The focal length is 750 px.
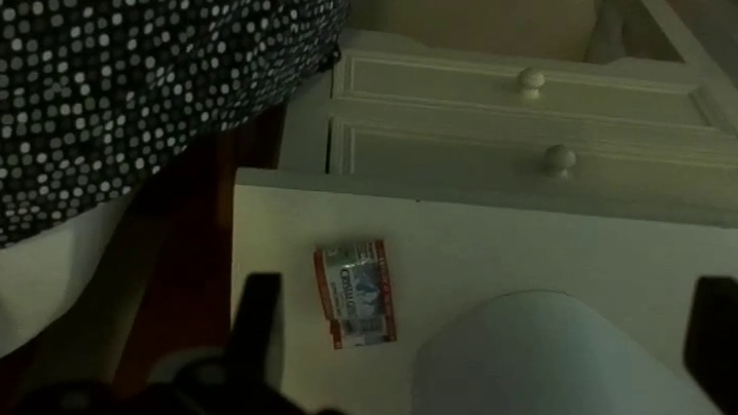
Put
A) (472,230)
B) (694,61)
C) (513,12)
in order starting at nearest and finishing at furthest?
(472,230) < (694,61) < (513,12)

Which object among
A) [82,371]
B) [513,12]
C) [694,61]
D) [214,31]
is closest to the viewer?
[214,31]

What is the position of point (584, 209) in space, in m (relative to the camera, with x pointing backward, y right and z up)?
(-0.428, 0.120, -0.001)

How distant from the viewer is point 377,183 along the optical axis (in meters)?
0.423

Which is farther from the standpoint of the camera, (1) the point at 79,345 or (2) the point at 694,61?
(2) the point at 694,61

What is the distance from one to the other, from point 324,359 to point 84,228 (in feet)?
0.565

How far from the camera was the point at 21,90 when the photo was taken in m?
0.319

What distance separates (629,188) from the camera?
0.493 metres

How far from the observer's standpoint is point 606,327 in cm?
45.5

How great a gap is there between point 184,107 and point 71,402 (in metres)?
0.279

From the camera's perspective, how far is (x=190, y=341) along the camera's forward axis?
0.522m

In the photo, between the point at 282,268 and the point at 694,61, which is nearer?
the point at 282,268

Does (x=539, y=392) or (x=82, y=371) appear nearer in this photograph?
(x=539, y=392)

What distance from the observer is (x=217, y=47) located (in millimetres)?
372

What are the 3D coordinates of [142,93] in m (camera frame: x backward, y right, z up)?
(-0.347, -0.105, 0.053)

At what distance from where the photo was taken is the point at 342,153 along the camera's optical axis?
486 millimetres

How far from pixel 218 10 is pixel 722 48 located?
2.072ft

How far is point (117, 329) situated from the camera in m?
0.532

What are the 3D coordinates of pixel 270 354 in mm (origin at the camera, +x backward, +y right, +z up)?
(-133, -18, -26)

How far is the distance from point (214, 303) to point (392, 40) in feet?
0.836

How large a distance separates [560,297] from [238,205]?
197 mm

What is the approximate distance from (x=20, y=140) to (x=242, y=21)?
120 millimetres

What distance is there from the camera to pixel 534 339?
425 mm
